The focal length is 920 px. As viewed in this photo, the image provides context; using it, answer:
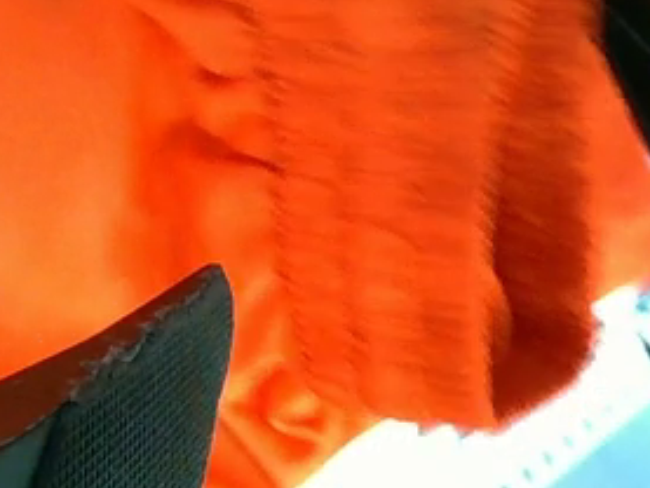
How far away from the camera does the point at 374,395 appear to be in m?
0.204

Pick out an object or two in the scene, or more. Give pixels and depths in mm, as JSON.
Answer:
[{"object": "ribbed stretchy waistband", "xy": [386, 62], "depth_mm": 169}]

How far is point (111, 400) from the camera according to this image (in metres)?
0.102

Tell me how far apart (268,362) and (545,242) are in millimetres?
67

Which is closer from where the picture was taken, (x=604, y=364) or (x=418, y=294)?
(x=418, y=294)

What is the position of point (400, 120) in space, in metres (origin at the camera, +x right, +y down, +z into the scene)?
(0.014, -0.024, 0.176)

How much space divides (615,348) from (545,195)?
8.02 inches

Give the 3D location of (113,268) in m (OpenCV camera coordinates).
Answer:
(-0.047, 0.005, 0.216)

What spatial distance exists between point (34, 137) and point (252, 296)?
2.17 inches

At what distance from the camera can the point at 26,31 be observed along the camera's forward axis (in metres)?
0.182

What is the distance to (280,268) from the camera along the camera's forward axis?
0.202 metres

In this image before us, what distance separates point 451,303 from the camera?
18.8 cm

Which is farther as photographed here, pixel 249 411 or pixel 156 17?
pixel 249 411

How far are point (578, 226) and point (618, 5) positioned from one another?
0.048 meters

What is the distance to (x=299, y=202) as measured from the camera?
193 millimetres

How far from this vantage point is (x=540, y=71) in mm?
173

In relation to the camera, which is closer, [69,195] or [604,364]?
[69,195]

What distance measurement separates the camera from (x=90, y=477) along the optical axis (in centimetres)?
9.8
